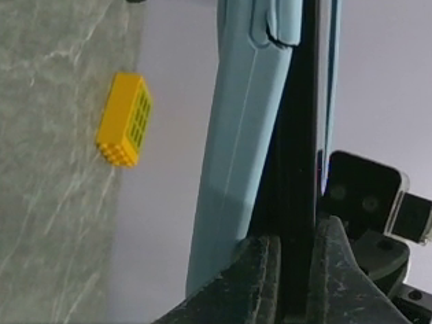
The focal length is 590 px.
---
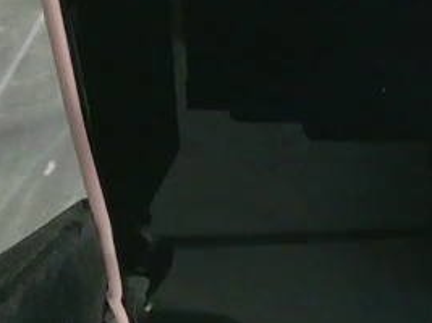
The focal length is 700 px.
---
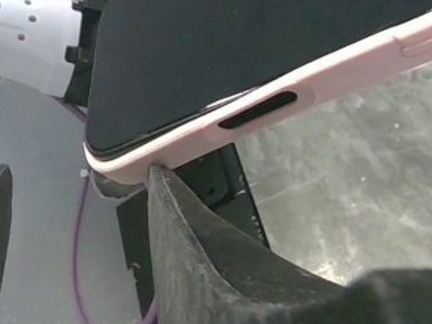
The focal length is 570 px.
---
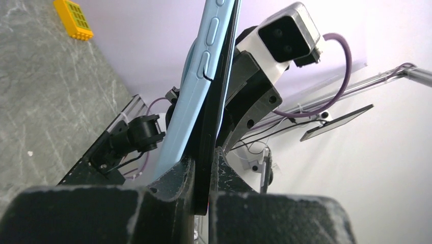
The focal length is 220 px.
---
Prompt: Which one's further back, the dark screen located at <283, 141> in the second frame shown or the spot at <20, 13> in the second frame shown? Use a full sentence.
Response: When the dark screen located at <283, 141> in the second frame shown and the spot at <20, 13> in the second frame shown are compared by camera distance, the farther is the spot at <20, 13> in the second frame shown.

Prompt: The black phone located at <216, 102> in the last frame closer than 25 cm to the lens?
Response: yes

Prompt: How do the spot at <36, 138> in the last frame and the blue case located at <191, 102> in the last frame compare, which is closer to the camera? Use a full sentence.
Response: Between the blue case located at <191, 102> in the last frame and the spot at <36, 138> in the last frame, the nearer to the camera turns out to be the blue case located at <191, 102> in the last frame.

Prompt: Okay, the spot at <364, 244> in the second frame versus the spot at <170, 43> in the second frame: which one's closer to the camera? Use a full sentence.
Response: In the comparison between the spot at <364, 244> in the second frame and the spot at <170, 43> in the second frame, the closer to the camera is the spot at <170, 43> in the second frame.

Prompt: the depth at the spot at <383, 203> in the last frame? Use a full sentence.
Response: From the lens, the spot at <383, 203> in the last frame is about 137.2 cm away.

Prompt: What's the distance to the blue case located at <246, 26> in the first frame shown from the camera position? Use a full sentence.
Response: The blue case located at <246, 26> in the first frame shown is at a depth of 11.1 cm.

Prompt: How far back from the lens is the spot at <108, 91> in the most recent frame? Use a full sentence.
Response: The spot at <108, 91> in the most recent frame appears at a camera distance of 66.7 cm.

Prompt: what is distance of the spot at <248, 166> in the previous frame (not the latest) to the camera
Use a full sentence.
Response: The camera's distance to the spot at <248, 166> in the previous frame (not the latest) comes out to 48.3 cm.

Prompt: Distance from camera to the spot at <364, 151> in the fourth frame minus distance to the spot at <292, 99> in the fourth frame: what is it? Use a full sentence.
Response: Taking the spot at <292, 99> in the fourth frame as the reference, the spot at <364, 151> in the fourth frame is farther away by 28.2 cm.

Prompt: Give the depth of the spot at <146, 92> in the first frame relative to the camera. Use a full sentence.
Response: In camera coordinates, the spot at <146, 92> in the first frame has a depth of 78.5 cm.

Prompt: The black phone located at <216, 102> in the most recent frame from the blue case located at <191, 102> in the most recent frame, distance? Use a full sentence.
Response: Going straight from the black phone located at <216, 102> in the most recent frame to the blue case located at <191, 102> in the most recent frame covers 1.2 cm.

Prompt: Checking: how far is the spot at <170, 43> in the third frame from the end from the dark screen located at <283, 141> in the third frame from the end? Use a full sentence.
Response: In the real scene, the spot at <170, 43> in the third frame from the end and the dark screen located at <283, 141> in the third frame from the end are separated by 2.6 cm, point to point.

